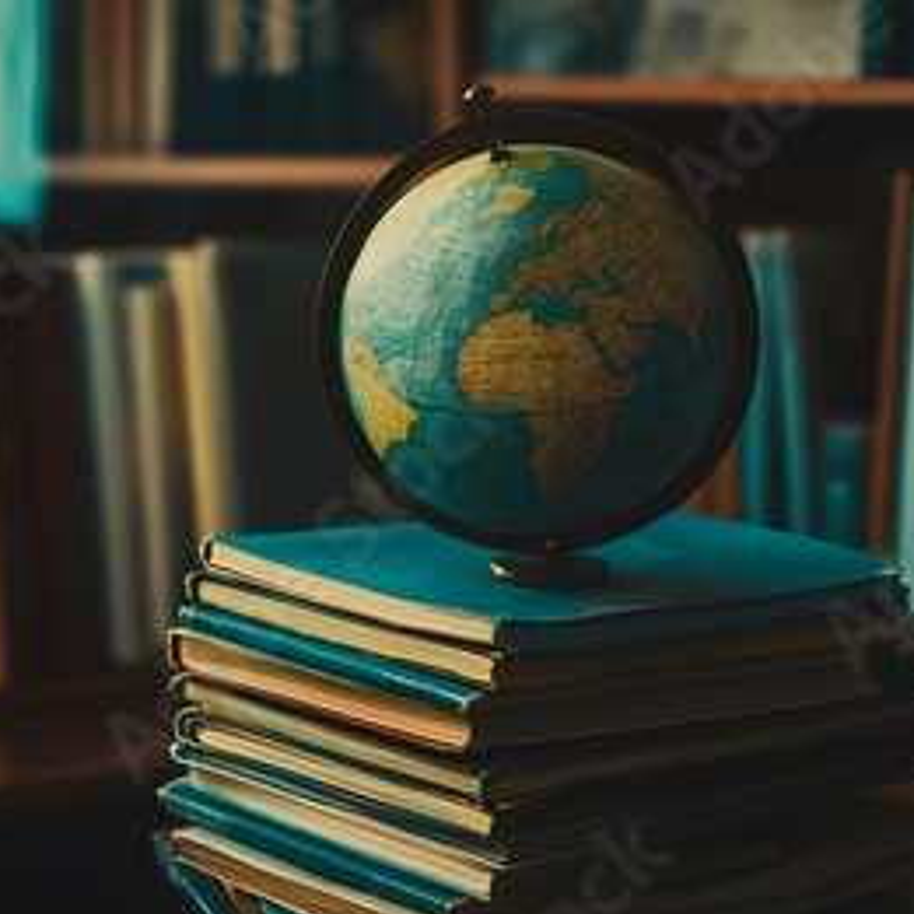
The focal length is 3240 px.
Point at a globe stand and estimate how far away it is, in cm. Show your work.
Position in the image: (551, 569)
Endpoints: (492, 569), (611, 572)
Apparent size = √((611 − 492)² + (572 − 569)²) = 119 px
Physical size ≈ 4.7 cm
Distance from the camera = focal length × physical size / apparent size = 3240 × 4.7 / 119 = 128.0 cm
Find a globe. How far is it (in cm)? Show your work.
Position in the image: (537, 334)
Endpoints: (400, 166), (677, 502)
Apparent size = √((677 − 400)² + (502 − 166)²) = 435 px
Physical size ≈ 16.5 cm
Distance from the camera = focal length × physical size / apparent size = 3240 × 16.5 / 435 = 122.9 cm
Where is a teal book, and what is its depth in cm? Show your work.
Position in the image: (541, 618)
Endpoints: (204, 562), (898, 590)
Apparent size = √((898 − 204)² + (590 − 562)²) = 695 px
Physical size ≈ 27.2 cm
Distance from the camera = focal length × physical size / apparent size = 3240 × 27.2 / 695 = 126.8 cm
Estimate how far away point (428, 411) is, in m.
1.234
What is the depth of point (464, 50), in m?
1.639
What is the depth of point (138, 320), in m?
1.676
